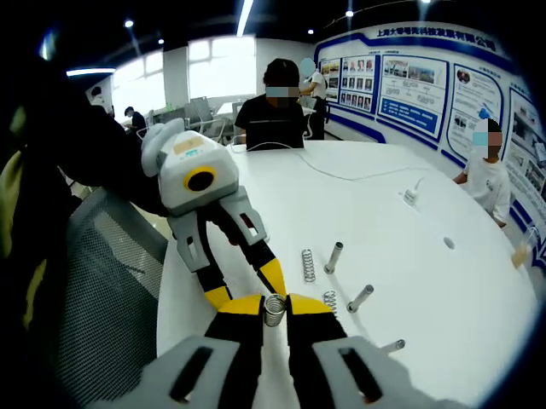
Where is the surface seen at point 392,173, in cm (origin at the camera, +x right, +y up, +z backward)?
(42.2, 13.4, -54.8)

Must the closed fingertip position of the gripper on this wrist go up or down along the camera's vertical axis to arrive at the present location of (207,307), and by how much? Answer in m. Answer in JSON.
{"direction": "down", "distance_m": 0.069}

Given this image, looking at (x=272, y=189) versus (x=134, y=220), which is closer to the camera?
(x=134, y=220)

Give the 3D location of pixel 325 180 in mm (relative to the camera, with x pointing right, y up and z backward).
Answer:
(136, 82, -478)

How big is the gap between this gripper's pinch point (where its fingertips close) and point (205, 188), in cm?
10.7

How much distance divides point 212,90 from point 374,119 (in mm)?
3639

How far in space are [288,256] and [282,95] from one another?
2.615 feet

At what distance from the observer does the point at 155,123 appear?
3219 mm

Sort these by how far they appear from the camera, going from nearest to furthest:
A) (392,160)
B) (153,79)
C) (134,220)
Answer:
(134,220)
(392,160)
(153,79)

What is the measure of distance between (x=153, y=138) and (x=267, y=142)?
0.566 meters

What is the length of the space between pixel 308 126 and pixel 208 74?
10.079 ft

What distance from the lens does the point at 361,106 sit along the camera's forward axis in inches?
99.58

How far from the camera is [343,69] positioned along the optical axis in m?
2.577

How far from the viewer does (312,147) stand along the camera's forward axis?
2.298ft

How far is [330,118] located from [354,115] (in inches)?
34.20

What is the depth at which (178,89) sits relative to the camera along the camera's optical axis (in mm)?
3123

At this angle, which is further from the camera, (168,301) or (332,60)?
(332,60)

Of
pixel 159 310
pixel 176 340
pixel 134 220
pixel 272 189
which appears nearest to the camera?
pixel 176 340

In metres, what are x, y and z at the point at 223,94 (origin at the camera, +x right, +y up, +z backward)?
(-1.282, 2.848, -3.610)

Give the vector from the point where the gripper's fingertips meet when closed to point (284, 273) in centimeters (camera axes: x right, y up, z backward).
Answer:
(0.8, -3.1, -12.8)

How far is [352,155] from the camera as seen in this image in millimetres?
657

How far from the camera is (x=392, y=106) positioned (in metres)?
1.877

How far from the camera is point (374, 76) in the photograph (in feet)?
6.391

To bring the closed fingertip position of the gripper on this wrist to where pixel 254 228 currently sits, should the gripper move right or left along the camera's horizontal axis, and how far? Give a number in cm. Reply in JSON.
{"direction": "left", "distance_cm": 2.6}

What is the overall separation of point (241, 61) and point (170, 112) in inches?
82.69

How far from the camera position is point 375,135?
95.62 inches

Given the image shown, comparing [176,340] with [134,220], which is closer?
[176,340]
